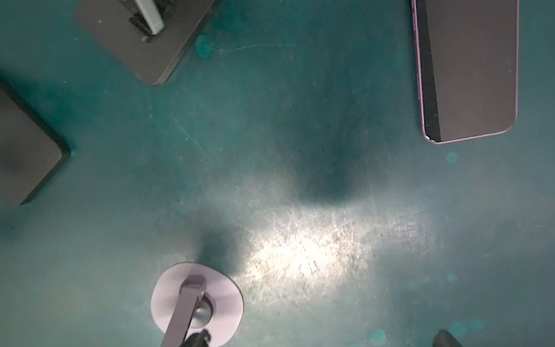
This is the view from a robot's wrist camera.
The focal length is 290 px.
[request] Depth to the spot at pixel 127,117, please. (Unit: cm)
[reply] approx. 25.3 cm
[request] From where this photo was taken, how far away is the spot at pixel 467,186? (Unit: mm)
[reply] approx. 226 mm
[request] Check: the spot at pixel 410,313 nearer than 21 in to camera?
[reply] yes
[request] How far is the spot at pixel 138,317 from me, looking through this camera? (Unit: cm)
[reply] approx. 29.5 cm
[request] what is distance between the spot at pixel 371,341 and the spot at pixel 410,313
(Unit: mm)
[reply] approx. 46 mm
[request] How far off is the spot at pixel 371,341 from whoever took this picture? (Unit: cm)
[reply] approx. 26.9 cm
